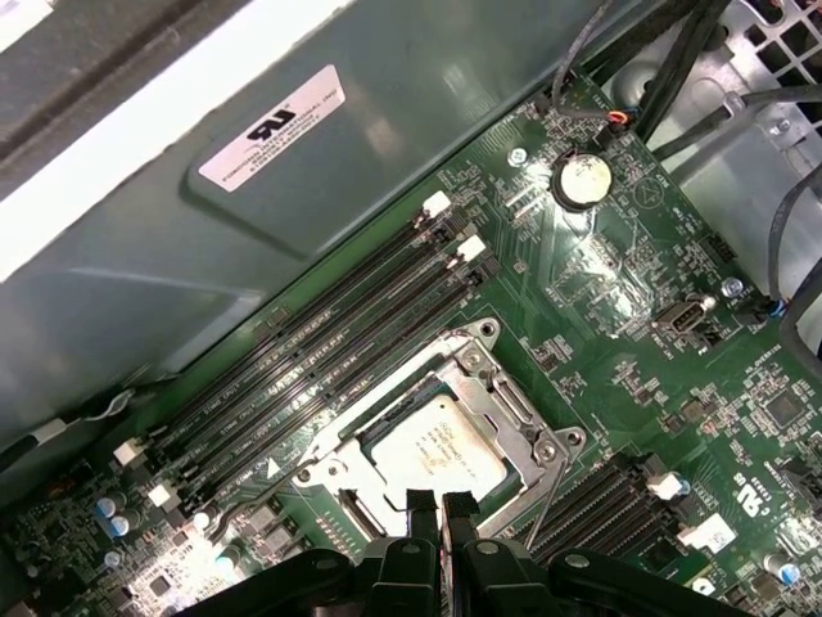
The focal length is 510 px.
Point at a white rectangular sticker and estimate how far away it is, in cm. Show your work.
Position in the image: (321, 95)
Edge pixels: (213, 181), (338, 80)
Size in pixels = sqrt((338 - 213)^2 + (181 - 80)^2) = 161 px
Actual size ≈ 3.0 cm
Depth = focal length * actual size / size in pixels = 510 * 3.0 / 161 = 9.5 cm
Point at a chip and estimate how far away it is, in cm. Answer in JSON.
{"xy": [786, 408], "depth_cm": 20.2}
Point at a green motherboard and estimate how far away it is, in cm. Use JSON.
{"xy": [637, 337], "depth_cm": 20.3}
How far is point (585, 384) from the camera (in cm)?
20.3
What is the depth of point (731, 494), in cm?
20.3
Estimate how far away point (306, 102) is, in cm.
9.1
